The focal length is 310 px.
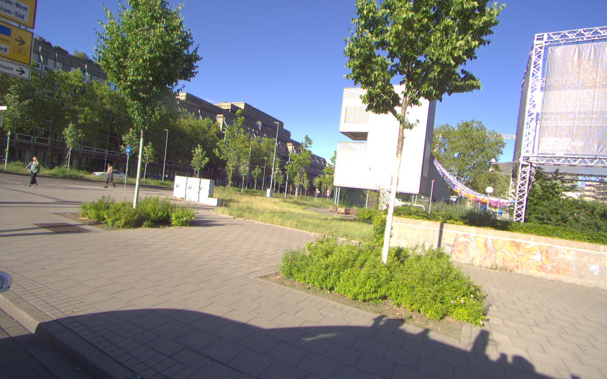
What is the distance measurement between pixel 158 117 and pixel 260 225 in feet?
14.5

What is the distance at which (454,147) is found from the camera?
66.3m

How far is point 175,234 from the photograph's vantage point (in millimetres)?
7474

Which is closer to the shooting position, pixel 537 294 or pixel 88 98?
pixel 537 294

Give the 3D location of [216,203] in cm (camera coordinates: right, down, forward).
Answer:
(-523, 34, 1837)

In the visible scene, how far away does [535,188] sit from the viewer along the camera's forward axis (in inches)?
553

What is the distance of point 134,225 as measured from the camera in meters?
7.73

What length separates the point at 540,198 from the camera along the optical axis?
14006 millimetres

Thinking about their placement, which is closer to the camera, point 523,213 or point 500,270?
point 500,270

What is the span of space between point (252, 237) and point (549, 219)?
12799 millimetres

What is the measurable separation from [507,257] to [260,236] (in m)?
6.22

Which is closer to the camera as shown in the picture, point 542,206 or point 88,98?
point 542,206

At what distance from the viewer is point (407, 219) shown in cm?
876

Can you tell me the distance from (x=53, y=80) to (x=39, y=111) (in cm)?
517

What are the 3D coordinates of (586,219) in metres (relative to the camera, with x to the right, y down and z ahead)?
(10.98, 0.82, 12.18)

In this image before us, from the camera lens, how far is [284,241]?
8.13 meters

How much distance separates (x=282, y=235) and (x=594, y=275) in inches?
289

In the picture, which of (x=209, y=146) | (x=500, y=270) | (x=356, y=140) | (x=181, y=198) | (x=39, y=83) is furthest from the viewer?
(x=209, y=146)

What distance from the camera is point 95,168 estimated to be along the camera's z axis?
7043 cm

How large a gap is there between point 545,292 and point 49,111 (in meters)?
60.8

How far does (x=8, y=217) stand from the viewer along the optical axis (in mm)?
7429

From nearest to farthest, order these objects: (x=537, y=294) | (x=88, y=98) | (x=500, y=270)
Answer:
1. (x=537, y=294)
2. (x=500, y=270)
3. (x=88, y=98)

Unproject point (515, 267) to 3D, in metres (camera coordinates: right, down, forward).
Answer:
(5.04, 1.61, 7.49)
